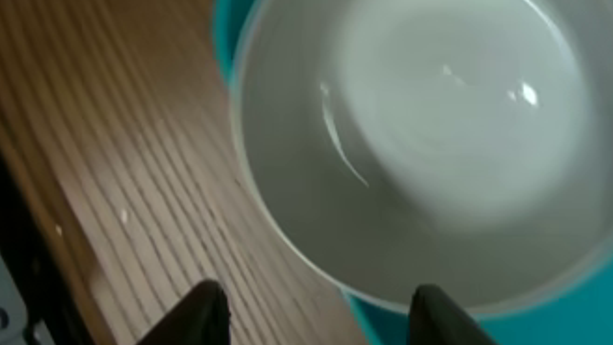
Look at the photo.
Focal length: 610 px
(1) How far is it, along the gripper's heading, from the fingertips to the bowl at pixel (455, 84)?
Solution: 12.2 centimetres.
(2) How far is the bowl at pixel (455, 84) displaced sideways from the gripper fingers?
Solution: Right by 4.8 centimetres.
